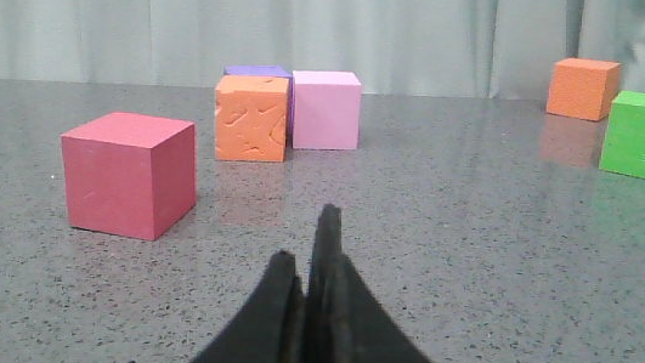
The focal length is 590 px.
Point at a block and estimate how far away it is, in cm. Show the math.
Location: (130, 163)
Edge pixels: (64, 176), (194, 176)
Size in the image = 194 - 64 = 130 px
Physical size ~ 8.1 cm
Depth = focal length * physical size / size in the image = 590 * 8.1 / 130 = 36.8 cm
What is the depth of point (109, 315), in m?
0.293
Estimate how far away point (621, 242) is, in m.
0.390
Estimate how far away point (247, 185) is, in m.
0.461
